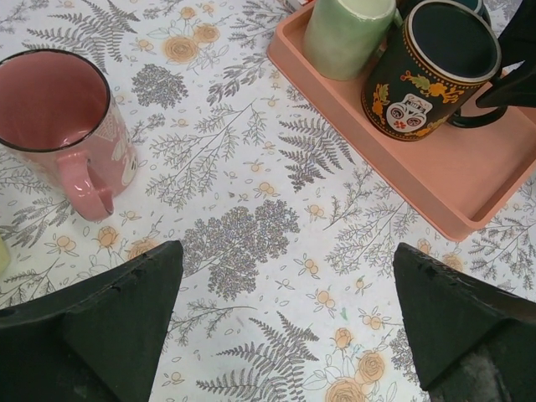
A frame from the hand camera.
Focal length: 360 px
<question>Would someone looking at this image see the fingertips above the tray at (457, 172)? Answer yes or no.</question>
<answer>no</answer>
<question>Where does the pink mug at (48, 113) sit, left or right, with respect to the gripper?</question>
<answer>left</answer>
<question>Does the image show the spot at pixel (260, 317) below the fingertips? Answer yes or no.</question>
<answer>yes</answer>
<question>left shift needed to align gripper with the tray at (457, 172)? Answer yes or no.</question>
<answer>no</answer>
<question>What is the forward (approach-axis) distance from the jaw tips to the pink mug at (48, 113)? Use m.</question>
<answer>0.174m</answer>
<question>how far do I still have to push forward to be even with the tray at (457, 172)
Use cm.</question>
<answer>23.0cm</answer>
